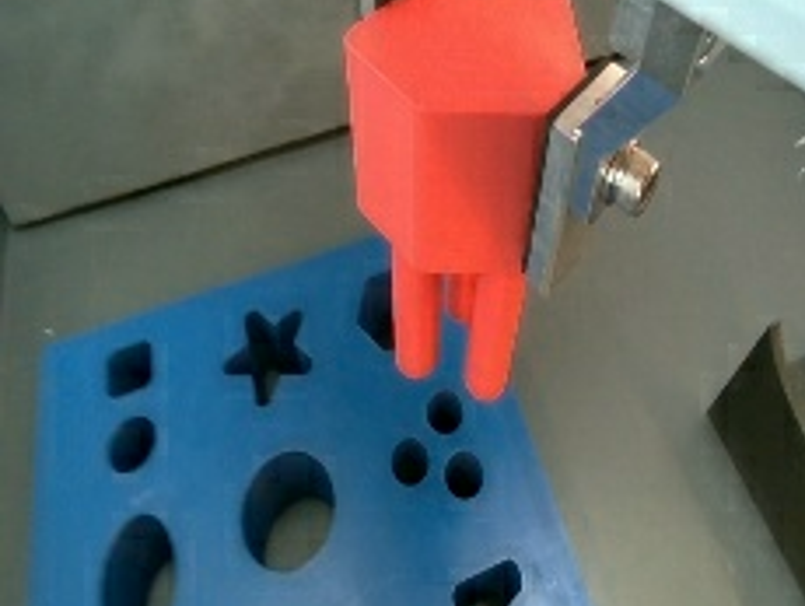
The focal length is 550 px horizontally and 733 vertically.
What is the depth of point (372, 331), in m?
0.34
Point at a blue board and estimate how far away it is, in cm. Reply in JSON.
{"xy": [180, 439], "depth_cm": 26.4}
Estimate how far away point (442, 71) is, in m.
0.12
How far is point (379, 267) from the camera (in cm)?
31.3
